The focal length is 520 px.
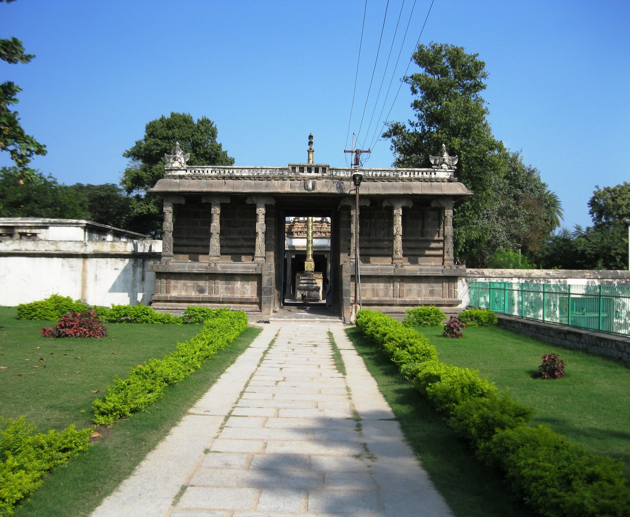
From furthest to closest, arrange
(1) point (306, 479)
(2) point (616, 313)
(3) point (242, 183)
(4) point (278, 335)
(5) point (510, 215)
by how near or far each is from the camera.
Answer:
(5) point (510, 215) → (3) point (242, 183) → (4) point (278, 335) → (2) point (616, 313) → (1) point (306, 479)

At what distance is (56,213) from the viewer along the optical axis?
38.0 metres

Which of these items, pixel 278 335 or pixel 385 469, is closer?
pixel 385 469

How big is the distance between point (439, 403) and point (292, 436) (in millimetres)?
1932

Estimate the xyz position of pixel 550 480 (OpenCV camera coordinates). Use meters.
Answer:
(1.75, 1.64, 3.86)

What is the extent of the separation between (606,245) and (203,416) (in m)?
34.1

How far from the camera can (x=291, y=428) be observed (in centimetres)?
650

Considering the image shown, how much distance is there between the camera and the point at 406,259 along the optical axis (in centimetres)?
2131

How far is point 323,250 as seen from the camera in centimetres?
3525

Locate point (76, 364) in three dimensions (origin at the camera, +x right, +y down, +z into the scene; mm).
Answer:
(-4360, 1927, 9516)

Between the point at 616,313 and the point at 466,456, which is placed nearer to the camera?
the point at 466,456

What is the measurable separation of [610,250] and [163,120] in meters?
31.6

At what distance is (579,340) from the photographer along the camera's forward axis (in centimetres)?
1166

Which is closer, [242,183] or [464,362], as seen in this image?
[464,362]

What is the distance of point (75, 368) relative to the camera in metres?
9.09

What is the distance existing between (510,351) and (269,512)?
8.83m

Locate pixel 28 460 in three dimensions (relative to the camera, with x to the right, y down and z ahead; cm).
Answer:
(-241, 171, 439)

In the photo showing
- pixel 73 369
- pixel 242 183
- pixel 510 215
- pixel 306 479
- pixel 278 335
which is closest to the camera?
pixel 306 479

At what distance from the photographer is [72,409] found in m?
6.68

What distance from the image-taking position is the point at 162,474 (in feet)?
16.1

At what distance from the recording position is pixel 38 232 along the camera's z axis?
25.8 metres

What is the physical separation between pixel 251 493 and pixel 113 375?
4.94 meters

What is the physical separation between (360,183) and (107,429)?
578 inches
